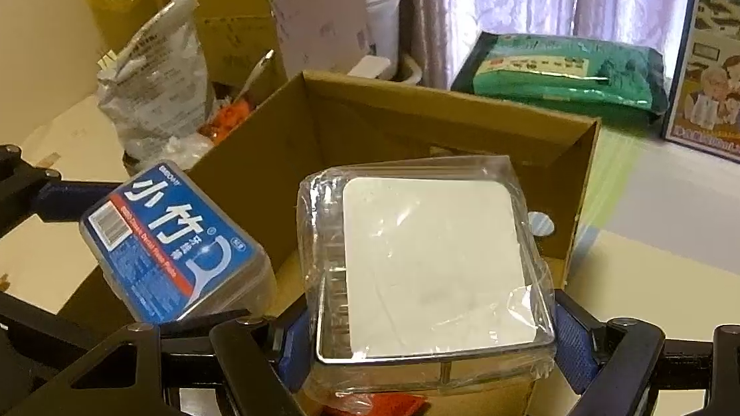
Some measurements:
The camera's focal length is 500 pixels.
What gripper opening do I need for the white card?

Approx. 4.6 cm

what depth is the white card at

Approx. 12.7 cm

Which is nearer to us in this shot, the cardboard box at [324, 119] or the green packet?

The cardboard box

